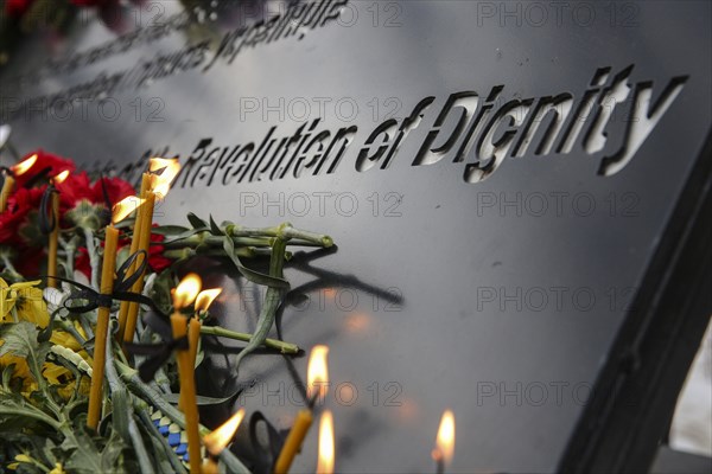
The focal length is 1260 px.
Can you estimate how long the candle flame at [317, 372] is, in centimeters? About 3.0cm.
Between the candle flame at [317, 372] and the green stem at [248, 337], which is at greater depth? The green stem.
Any idea how wide the candle flame at [317, 372] is, in centimeters? About 1.2cm.
